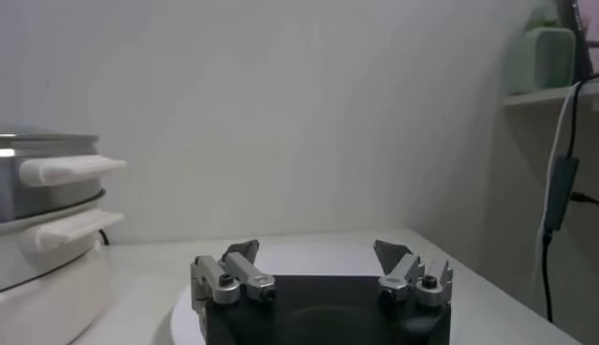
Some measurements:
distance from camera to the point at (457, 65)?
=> ~66.2 centimetres.
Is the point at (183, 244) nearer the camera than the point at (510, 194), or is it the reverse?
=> The point at (183, 244).
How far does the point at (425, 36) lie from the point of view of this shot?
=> ~64.4 centimetres.
